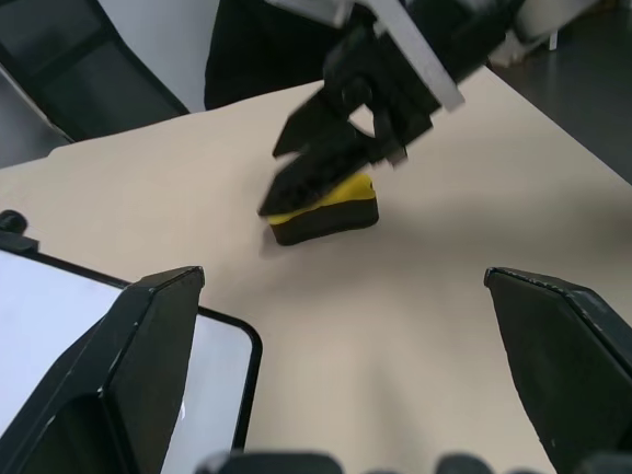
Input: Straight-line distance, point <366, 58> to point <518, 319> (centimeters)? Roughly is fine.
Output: 15 centimeters
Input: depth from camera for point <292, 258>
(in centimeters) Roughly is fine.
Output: 27 centimeters
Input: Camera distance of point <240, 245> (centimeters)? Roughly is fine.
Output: 30 centimeters
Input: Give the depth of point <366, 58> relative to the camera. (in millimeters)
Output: 198 millimeters
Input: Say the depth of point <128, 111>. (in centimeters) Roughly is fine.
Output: 85 centimeters
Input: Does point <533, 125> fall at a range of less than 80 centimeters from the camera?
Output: yes
